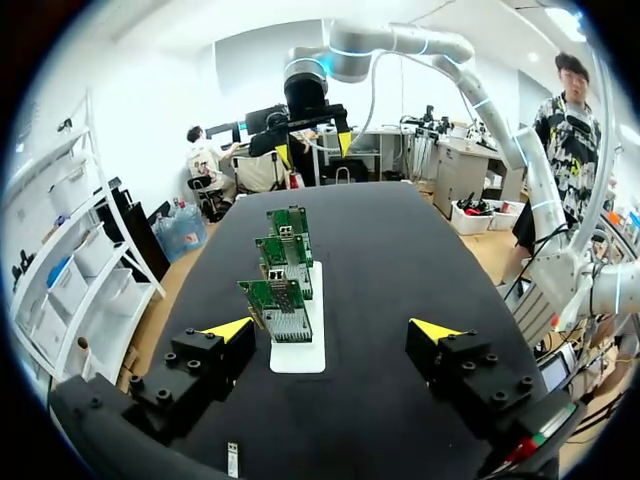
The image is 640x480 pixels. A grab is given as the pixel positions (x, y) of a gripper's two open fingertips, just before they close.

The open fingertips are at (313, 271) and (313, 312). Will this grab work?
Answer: No

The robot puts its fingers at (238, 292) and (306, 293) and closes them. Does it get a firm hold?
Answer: Yes

